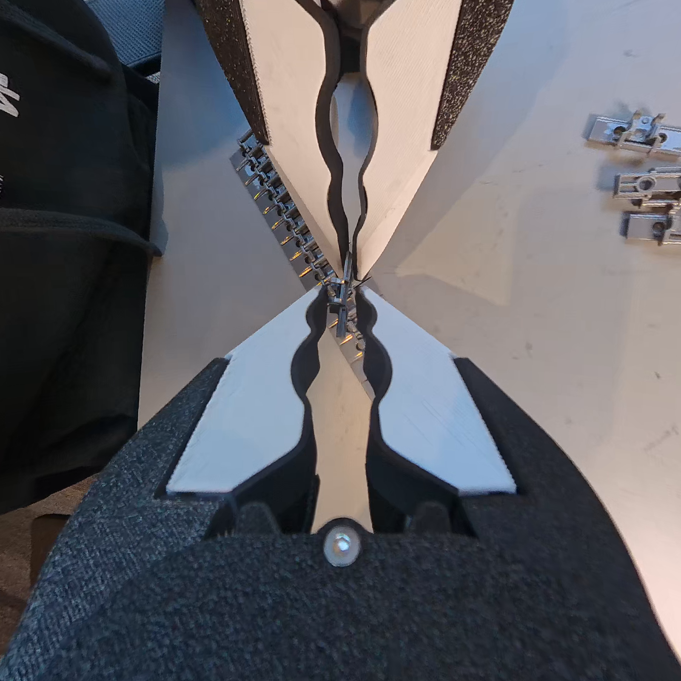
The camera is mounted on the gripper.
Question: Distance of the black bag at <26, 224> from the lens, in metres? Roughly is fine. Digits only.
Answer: 0.18

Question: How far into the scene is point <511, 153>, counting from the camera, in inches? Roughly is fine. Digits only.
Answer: 7

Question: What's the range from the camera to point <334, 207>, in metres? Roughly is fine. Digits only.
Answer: 0.13

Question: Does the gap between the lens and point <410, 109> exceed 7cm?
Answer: Yes

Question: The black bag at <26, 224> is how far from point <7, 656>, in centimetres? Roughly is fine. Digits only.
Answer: 21

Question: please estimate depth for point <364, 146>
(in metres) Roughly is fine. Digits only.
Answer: 0.19

